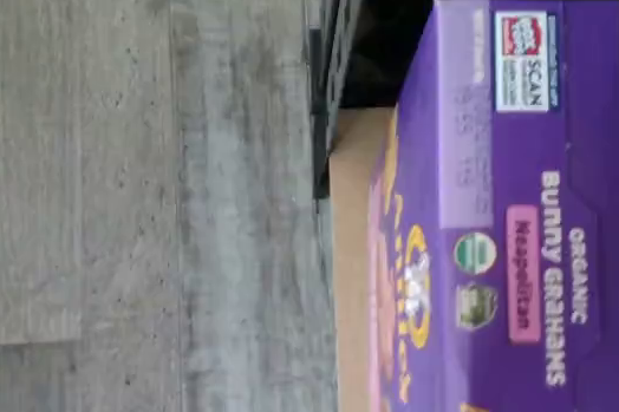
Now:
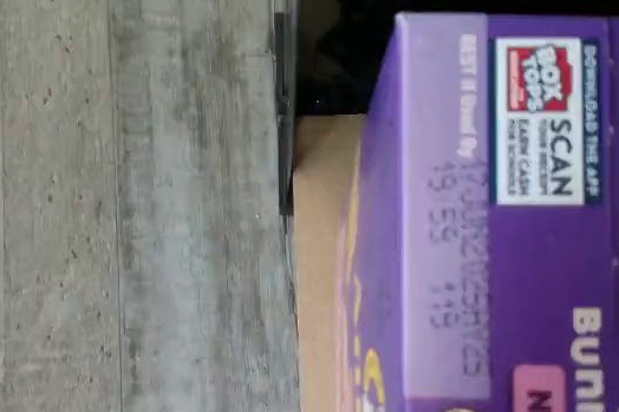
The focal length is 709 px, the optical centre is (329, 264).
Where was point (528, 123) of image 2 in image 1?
[515, 62]
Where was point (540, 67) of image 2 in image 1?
[522, 29]
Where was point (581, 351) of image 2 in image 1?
[547, 197]
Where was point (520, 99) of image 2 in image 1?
[510, 48]
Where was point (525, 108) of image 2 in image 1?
[513, 53]
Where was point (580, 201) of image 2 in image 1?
[546, 108]
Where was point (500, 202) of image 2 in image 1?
[498, 110]
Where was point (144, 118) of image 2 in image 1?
[199, 118]
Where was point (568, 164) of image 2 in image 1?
[539, 86]
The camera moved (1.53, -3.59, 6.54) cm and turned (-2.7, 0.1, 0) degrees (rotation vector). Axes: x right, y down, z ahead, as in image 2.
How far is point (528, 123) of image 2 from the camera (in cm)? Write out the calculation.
Match in image 1: (515, 62)
Lens distortion: small
Corrected for the turn = (515, 62) rotated by (2.7, -0.1, 0) degrees = (516, 25)
Disparity in y = 25 - 123 = -98 px
Pixels from centre = 25 - 264 = -239 px
Depth = (focal length * move down - pixels from centre * move ahead) / disparity = (709 * (-3.59) - (-239) * 6.54) / (-98) = (-2545.31 - (-1563.06)) / (-98) = -982.25 / (-98) = 10.0 cm
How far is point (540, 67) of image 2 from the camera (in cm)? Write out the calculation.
Match in image 1: (522, 29)
Lens distortion: small
Corrected for the turn = (522, 29) rotated by (2.7, -0.1, 0) degrees = (524, -9)
Disparity in y = -9 - 67 = -76 px
Pixels from centre = -9 - 264 = -273 px
Depth = (focal length * move down - pixels from centre * move ahead) / disparity = (709 * (-3.59) - (-273) * 6.54) / (-76) = (-2545.31 - (-1785.42)) / (-76) = -759.89 / (-76) = 10.0 cm
